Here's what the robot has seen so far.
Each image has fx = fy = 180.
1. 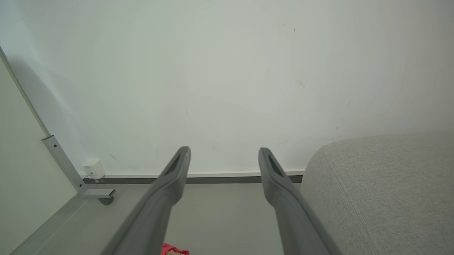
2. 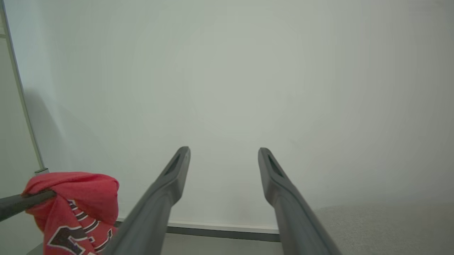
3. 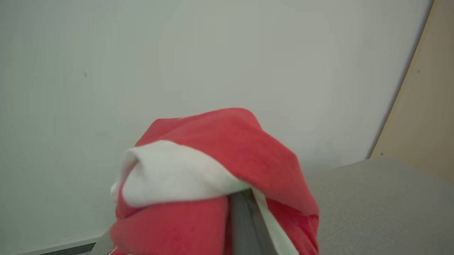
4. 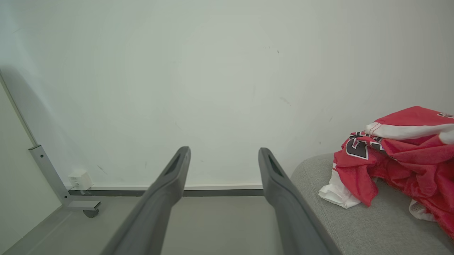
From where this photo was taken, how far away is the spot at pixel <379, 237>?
0.221 metres

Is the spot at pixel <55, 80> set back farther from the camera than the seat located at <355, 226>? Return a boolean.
true

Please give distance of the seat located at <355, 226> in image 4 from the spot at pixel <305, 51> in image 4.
0.509 metres

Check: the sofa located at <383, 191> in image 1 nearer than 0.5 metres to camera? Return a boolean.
true

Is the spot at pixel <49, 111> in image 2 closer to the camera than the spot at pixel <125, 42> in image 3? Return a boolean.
false

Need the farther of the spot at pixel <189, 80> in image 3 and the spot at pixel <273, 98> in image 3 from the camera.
the spot at pixel <273, 98> in image 3

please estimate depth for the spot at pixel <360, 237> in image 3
0.300 metres

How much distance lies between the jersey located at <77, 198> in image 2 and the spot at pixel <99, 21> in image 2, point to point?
0.727 metres

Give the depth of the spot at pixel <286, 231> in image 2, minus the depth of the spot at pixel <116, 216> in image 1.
-0.712 metres

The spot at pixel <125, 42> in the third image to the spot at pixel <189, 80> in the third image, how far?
0.166 metres

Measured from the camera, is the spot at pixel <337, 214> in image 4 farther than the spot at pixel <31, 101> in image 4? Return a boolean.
false

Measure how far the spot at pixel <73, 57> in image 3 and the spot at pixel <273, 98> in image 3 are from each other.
0.539 metres

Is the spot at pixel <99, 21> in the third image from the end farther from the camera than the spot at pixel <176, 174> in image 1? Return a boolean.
true

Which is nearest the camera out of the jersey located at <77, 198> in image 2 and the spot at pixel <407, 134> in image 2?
the jersey located at <77, 198> in image 2

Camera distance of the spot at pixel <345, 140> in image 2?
0.583 metres

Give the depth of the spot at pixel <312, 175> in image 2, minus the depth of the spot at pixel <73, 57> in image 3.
0.269 metres

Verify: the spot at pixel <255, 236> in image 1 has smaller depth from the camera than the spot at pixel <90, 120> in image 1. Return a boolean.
true

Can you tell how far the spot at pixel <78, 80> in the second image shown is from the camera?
0.716 metres

